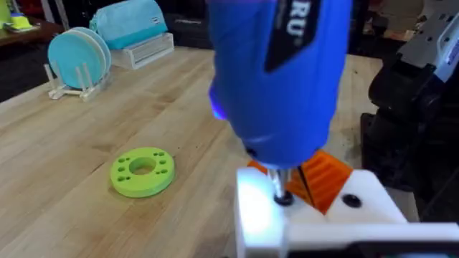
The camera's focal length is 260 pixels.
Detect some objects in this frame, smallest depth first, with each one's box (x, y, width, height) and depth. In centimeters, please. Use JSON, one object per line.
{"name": "green plastic ring", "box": [110, 148, 65, 50], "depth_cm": 38.7}
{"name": "light blue plate", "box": [48, 34, 56, 54], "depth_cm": 55.5}
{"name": "light blue plate", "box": [72, 27, 40, 48], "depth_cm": 57.1}
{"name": "white plastic bracket", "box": [44, 62, 66, 40], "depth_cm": 57.2}
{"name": "teal pouch", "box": [90, 0, 77, 49], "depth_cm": 67.3}
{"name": "white dish rack", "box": [110, 33, 64, 37], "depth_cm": 69.9}

